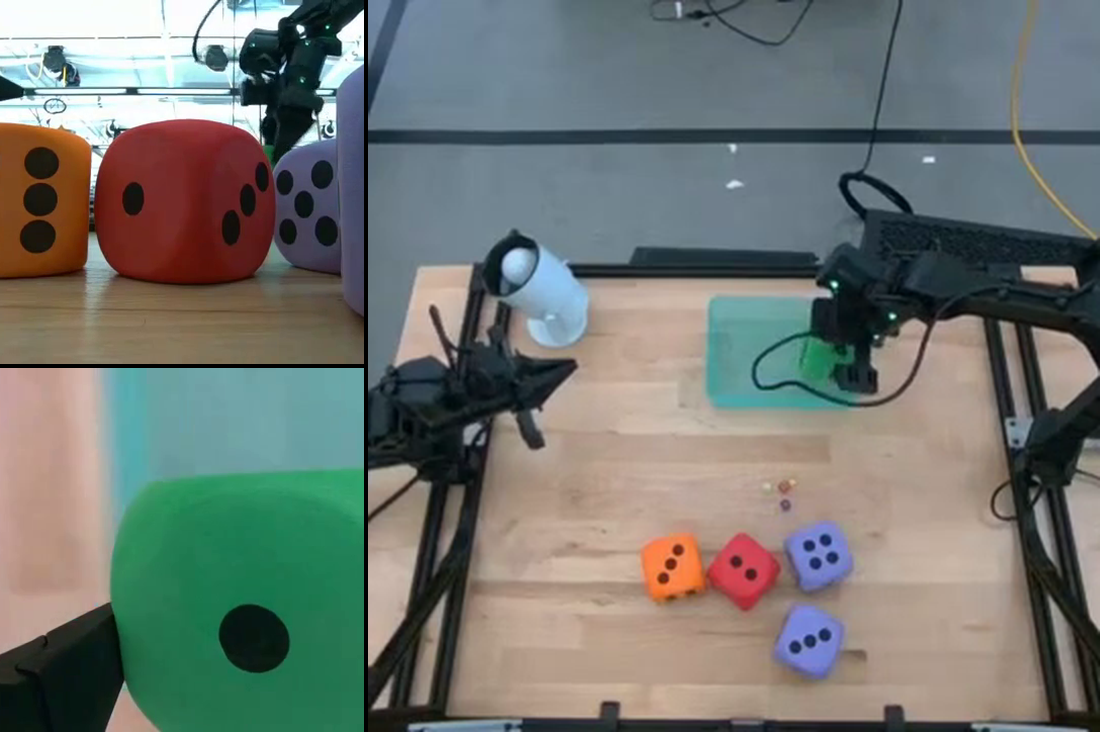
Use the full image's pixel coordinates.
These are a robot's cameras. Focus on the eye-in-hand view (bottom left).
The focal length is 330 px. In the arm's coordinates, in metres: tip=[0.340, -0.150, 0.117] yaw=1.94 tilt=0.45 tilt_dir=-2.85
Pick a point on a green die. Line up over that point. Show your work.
Green die: pixel (131, 621)
Where the gripper would land: (261, 609)
Gap right in the picture ≈ -0.037 m
Gap up in the picture ≈ -0.001 m
Picture right, in the arm's axes = (cos(yaw), sin(yaw)) = (cos(1.94), sin(1.94)) = (-0.361, 0.933)
Picture up, in the arm's axes = (-sin(yaw), cos(yaw)) = (-0.933, -0.361)
Move = gap right * picture right + gap up * picture up = -0.037 * (-0.361, 0.933) + (-0.001) * (-0.933, -0.361) = (0.014, -0.034) m
Target = tip + move = (0.340, -0.150) + (0.014, -0.034) = (0.354, -0.184) m
Length of the move = sqrt(0.014^2 + (-0.034)^2) = 0.037 m
Lined up already (within 0.02 m)? 0.037 >= 0.02, so no
